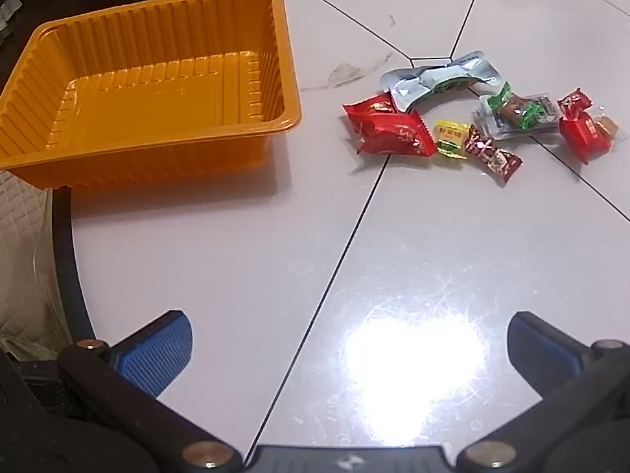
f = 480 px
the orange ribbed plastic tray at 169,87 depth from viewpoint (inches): 17.9
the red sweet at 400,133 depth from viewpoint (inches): 15.1
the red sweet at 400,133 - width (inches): 1.4
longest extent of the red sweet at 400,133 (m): 0.060
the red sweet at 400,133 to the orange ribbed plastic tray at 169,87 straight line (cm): 24.0
